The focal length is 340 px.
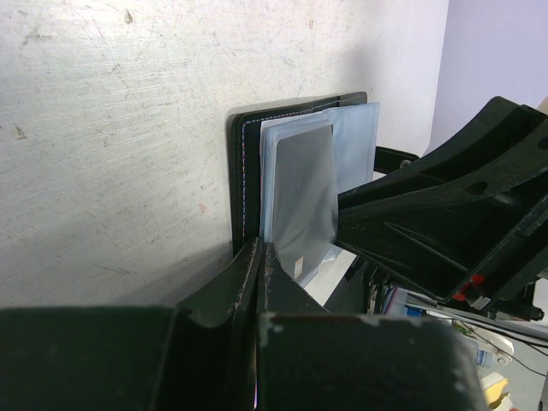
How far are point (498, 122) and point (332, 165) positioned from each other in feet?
0.289

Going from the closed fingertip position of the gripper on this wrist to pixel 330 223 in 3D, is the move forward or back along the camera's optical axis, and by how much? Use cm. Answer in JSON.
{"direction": "forward", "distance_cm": 3.7}

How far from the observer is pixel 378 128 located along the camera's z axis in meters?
0.299

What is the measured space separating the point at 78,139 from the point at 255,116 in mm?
66

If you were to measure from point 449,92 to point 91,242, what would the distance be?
2.141ft

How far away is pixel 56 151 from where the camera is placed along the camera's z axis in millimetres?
76

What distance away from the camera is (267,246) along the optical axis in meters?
0.133

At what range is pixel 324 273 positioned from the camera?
252mm

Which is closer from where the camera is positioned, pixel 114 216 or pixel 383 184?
pixel 114 216

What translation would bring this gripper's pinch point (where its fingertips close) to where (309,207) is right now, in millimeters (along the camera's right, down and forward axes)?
(24, -18, 18)

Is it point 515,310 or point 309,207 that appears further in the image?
point 515,310

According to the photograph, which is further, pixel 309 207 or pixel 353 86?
pixel 353 86

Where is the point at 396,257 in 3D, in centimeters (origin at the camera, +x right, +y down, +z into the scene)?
(6.9, 2.7, 18.6)

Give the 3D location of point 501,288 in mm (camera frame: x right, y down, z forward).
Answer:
(118, 41, 171)

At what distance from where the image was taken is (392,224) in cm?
17.7

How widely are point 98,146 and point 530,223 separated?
18.1 cm

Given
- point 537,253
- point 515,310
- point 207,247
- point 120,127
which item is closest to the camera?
point 120,127

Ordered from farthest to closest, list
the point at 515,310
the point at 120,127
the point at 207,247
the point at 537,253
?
1. the point at 515,310
2. the point at 537,253
3. the point at 207,247
4. the point at 120,127

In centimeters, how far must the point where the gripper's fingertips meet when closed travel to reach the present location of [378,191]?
8.0

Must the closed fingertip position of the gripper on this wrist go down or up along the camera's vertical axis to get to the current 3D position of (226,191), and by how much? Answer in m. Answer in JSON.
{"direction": "up", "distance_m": 0.024}

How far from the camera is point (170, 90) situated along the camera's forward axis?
0.100m

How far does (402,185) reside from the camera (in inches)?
7.26

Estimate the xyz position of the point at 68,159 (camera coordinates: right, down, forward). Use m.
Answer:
(-0.048, -0.012, 0.078)

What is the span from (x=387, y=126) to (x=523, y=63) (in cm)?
37.4

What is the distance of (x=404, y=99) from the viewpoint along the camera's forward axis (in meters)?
0.367

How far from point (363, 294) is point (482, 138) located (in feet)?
0.769

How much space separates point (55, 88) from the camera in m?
0.073
